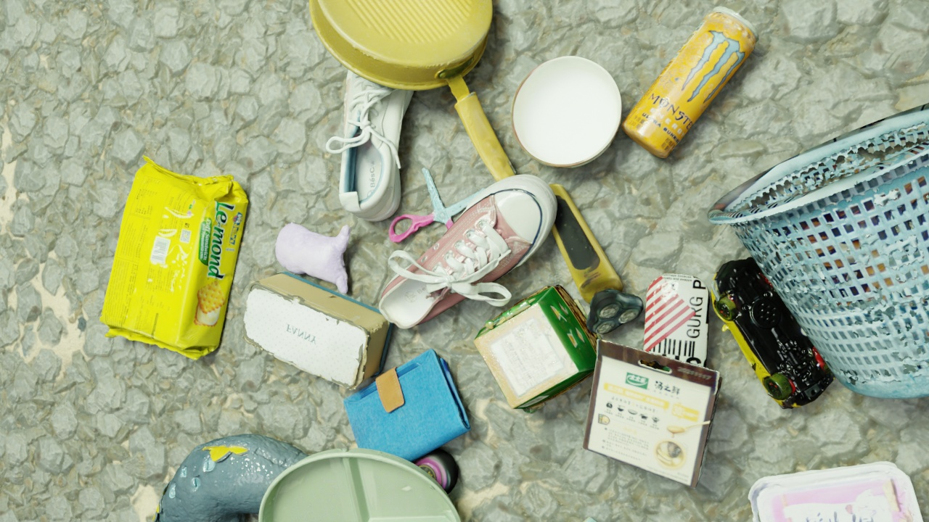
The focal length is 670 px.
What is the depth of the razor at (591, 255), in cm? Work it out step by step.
Opposite edges: (557, 184), (613, 330)
Physical size parallel to the image plane ~ 16.4 cm
Size in pixels = sqrt((613 - 557)**2 + (330 - 184)**2) = 156 px
Depth = focal length * physical size / size in pixels = 670 * 16.4 / 156 = 70.4 cm
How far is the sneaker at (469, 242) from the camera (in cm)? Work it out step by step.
Opposite edges: (386, 319), (556, 199)
Physical size parallel to the image plane ~ 21.9 cm
Size in pixels = sqrt((556 - 386)**2 + (319 - 199)**2) = 208 px
Depth = focal length * physical size / size in pixels = 670 * 21.9 / 208 = 70.5 cm
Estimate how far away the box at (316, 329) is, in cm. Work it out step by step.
Opposite edges: (246, 300), (383, 358)
Physical size parallel to the image plane ~ 17.6 cm
Size in pixels = sqrt((383 - 246)**2 + (358 - 300)**2) = 149 px
Depth = focal length * physical size / size in pixels = 670 * 17.6 / 149 = 79.1 cm
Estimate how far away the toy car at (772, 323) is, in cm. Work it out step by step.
Opposite edges: (721, 265), (813, 400)
Physical size parallel to the image plane ~ 16.0 cm
Size in pixels = sqrt((813 - 721)**2 + (400 - 265)**2) = 163 px
Depth = focal length * physical size / size in pixels = 670 * 16.0 / 163 = 65.8 cm
